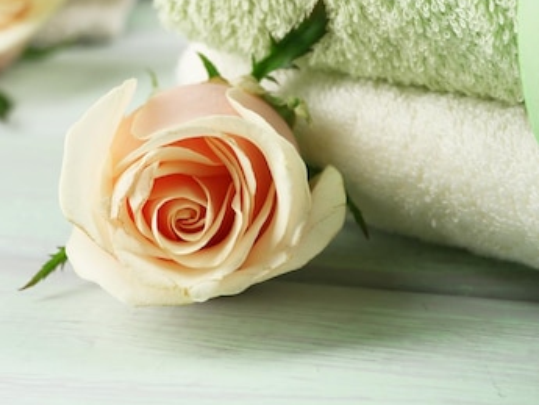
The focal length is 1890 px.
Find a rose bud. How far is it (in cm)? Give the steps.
Location: (191, 196)
Edge pixels: (60, 189), (344, 202)
Apparent size = √((344 - 60)² + (202 - 189)²) = 284 px
Real size ≈ 5.7 cm
Depth = focal length × real size / apparent size = 1890 × 5.7 / 284 = 37.9 cm
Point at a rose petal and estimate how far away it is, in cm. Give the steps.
Location: (91, 158)
Edge pixels: (74, 224), (128, 78)
Apparent size = √((128 - 74)² + (224 - 78)²) = 156 px
Real size ≈ 3.1 cm
Depth = focal length × real size / apparent size = 1890 × 3.1 / 156 = 37.6 cm
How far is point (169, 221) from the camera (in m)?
0.379
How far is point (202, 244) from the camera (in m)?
0.376
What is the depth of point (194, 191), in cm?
38.2
